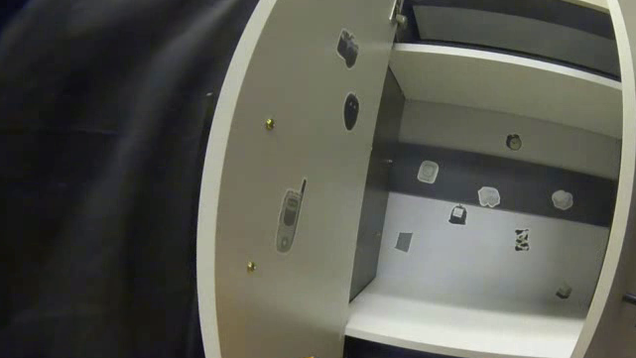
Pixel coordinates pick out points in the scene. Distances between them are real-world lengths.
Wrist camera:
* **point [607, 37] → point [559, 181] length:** 0.353 m.
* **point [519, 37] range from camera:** 0.484 m.
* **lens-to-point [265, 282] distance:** 0.205 m.
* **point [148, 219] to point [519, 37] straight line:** 0.837 m.
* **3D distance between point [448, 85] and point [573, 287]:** 0.517 m.
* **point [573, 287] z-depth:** 0.442 m.
